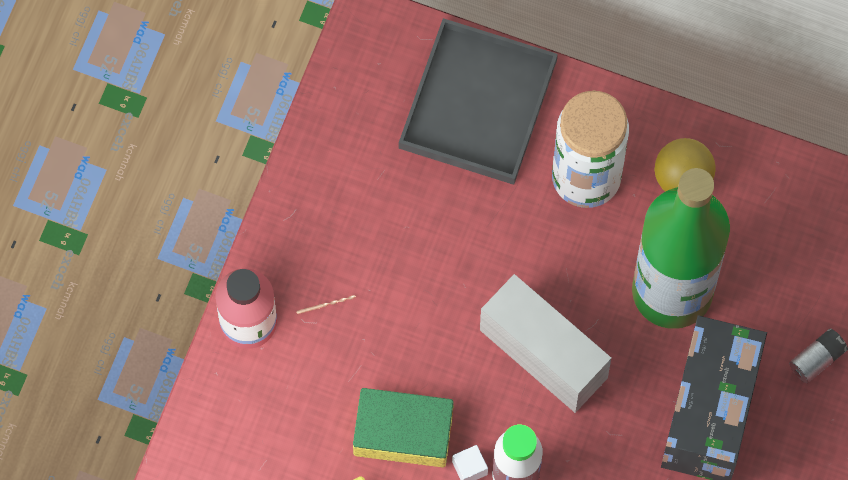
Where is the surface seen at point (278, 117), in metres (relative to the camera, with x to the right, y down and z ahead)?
(-0.173, -0.145, 4.377)

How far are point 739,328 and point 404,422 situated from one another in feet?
1.04

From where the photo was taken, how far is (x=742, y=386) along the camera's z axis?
3324 millimetres

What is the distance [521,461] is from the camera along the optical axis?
327.6cm

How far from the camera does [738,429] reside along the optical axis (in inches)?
130.36

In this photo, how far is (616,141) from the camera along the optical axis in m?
3.32

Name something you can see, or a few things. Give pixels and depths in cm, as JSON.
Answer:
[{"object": "battery", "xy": [818, 356], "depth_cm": 338.8}, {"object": "bottle", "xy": [681, 252], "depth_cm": 323.2}]

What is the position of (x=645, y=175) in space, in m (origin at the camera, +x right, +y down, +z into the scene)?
(0.208, -0.061, 3.470)

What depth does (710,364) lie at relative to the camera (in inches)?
131.10

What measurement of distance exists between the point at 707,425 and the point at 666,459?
0.198ft

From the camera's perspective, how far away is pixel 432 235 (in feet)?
11.32

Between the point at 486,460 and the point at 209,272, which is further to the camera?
the point at 209,272

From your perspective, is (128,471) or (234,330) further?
(128,471)

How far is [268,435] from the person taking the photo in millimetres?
3390

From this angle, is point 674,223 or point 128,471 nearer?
point 674,223

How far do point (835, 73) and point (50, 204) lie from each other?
1.15 m

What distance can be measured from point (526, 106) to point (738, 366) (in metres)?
0.34

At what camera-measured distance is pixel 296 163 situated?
3472mm
